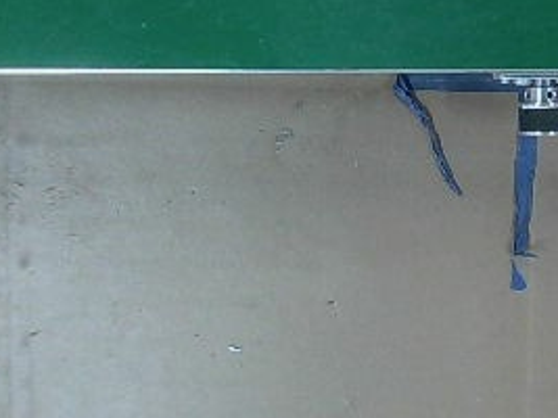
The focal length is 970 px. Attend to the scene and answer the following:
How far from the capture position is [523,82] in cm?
40.5

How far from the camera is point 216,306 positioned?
19.26 inches

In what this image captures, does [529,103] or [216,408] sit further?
[216,408]

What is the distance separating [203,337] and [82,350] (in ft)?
0.199

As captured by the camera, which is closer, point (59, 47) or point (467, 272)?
point (59, 47)

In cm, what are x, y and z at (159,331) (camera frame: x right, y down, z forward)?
(-5.8, 6.0, 49.5)

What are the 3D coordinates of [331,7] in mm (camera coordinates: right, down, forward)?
(21, -82, 396)

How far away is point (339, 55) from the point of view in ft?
1.299

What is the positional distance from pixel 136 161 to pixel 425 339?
0.543 feet

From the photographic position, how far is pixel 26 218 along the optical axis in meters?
0.498

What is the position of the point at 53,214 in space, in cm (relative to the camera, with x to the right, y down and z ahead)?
(-10.9, 0.2, 49.6)

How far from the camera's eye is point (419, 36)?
39.2cm

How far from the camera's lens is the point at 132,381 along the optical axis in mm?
499

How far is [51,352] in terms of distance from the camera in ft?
1.653

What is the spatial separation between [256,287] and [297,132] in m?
0.079

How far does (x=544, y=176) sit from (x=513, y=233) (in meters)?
0.031

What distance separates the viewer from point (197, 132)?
0.481 metres

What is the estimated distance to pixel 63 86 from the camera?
0.488 meters

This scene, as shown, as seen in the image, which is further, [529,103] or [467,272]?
[467,272]

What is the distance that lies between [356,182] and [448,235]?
2.03 inches

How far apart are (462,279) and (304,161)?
0.096 meters
